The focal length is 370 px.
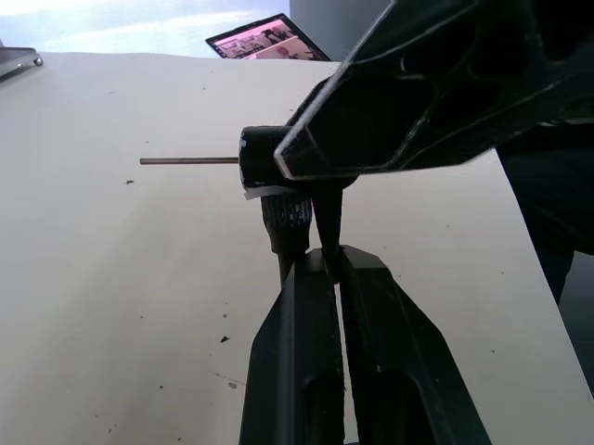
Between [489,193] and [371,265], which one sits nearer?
[371,265]

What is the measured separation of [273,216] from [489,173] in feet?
0.875

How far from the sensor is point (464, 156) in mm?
68

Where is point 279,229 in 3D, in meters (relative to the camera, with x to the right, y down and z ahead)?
(-0.005, 0.002, 0.094)

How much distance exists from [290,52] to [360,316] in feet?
3.059

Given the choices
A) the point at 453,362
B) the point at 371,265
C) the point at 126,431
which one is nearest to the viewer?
the point at 453,362

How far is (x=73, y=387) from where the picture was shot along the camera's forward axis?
0.169 meters

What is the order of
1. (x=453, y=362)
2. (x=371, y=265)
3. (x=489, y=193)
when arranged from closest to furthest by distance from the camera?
(x=453, y=362) → (x=371, y=265) → (x=489, y=193)

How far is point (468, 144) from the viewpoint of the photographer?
0.065 meters

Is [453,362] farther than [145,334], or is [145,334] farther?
[145,334]

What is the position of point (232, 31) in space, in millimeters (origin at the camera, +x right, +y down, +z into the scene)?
(-161, -473, 886)

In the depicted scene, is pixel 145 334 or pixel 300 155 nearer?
pixel 300 155

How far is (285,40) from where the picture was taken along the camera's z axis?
888 millimetres

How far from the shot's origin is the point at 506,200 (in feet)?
0.897

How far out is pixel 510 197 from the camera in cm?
27.6

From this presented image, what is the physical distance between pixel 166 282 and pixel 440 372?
188 mm

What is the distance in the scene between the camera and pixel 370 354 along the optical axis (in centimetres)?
6.1

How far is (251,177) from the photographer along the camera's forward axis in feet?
0.283

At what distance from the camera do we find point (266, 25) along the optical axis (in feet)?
2.918

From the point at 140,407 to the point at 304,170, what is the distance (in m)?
0.145

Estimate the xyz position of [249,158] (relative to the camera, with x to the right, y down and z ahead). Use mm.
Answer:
(-11, -15, 85)

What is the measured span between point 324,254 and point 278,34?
0.928m

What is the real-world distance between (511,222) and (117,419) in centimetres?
26.5
